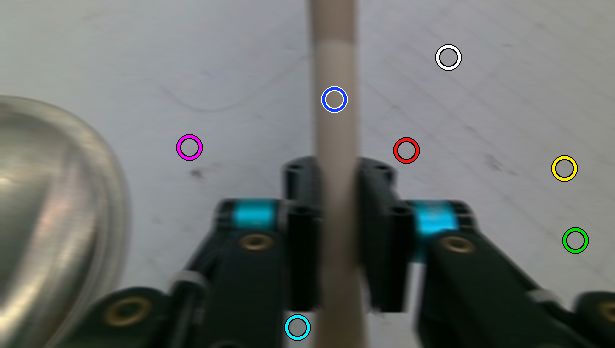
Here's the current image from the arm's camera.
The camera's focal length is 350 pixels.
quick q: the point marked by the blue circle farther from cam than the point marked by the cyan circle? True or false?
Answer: False.
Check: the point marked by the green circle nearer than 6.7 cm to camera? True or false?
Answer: False.
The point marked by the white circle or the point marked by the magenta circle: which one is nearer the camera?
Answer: The point marked by the magenta circle is closer to the camera.
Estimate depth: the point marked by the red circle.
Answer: Somewhere near 17.6 cm.
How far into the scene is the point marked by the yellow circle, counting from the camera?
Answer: Approximately 17.9 cm.
